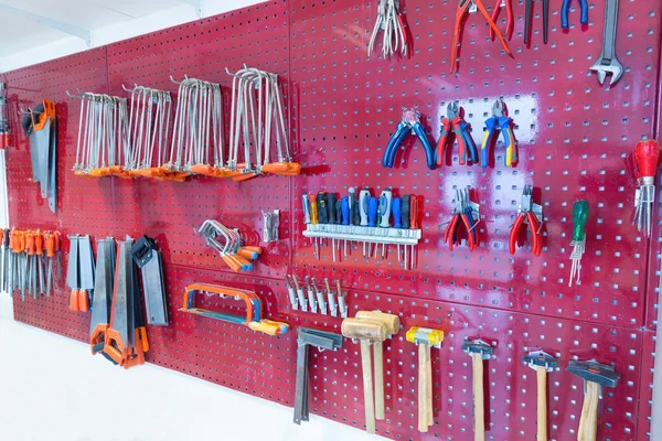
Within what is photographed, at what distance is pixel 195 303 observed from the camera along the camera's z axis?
6.18ft

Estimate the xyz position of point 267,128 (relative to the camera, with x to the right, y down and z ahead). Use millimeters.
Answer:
(-241, -350, 1514)

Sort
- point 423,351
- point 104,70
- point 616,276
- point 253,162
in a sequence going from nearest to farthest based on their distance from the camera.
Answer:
point 616,276 < point 423,351 < point 253,162 < point 104,70

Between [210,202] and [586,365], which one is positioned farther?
[210,202]

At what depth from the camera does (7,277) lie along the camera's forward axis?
97.4 inches

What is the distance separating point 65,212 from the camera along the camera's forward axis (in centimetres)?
231

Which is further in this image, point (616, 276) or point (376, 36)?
point (376, 36)

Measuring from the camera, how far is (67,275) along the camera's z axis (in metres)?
2.22

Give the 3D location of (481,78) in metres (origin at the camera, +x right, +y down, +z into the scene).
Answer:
(0.46, -0.43, 1.22)

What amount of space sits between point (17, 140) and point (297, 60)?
2063 mm

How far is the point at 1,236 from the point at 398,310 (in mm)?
2556

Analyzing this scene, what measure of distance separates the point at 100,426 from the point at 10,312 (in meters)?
1.52

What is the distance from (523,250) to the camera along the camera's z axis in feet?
3.93

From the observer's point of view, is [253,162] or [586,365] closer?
[586,365]

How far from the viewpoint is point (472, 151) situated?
47.2 inches

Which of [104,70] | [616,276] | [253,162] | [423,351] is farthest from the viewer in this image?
[104,70]

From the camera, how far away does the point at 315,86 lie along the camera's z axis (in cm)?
149

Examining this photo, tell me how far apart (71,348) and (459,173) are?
7.73 feet

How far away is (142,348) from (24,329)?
3.63 ft

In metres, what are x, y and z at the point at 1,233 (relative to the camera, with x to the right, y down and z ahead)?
(-2.06, 0.08, 2.49)

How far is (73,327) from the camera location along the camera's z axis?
7.75ft

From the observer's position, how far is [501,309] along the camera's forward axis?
124 cm

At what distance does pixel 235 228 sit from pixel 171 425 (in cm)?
91
